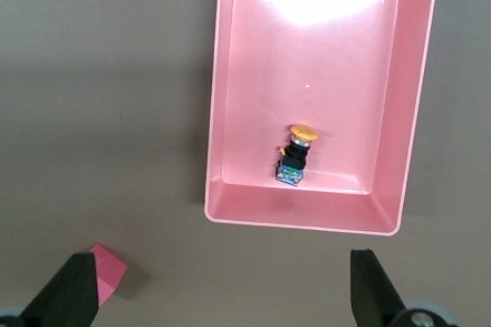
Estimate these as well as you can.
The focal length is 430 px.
(1) gripper to the bin at (415, 87) move?? left right up down fwd back
(Unit: meters)
Solution: 0.201 to the right, 0.035 up, 0.335 forward
(2) How far apart are the fingertips and the button at (296, 155)? (Unit: meters) Digits only.
Solution: 0.431
